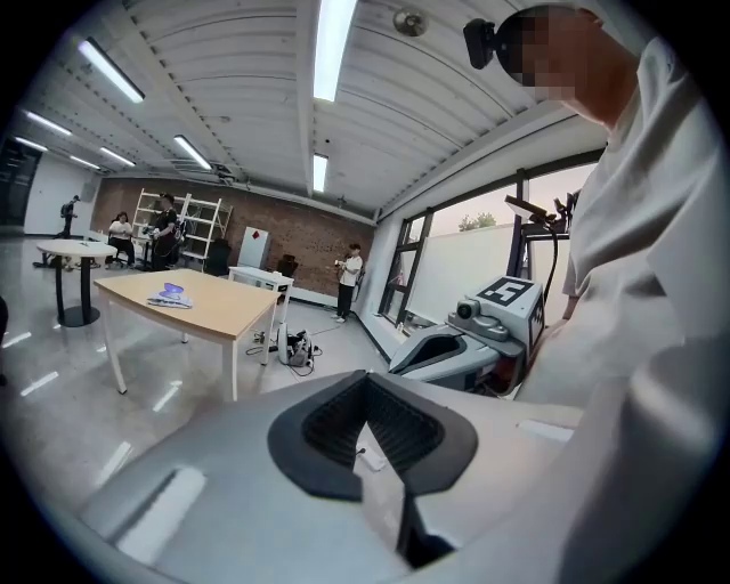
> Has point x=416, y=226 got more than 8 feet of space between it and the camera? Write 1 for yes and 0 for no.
1
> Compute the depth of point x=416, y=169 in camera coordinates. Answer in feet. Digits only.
8.2
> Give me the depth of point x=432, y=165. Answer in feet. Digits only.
7.5
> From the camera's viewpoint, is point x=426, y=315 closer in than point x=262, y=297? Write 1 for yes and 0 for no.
0
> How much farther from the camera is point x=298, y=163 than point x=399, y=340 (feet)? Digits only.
1.7
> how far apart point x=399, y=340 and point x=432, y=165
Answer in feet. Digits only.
9.3
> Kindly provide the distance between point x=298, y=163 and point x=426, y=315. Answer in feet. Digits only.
13.2
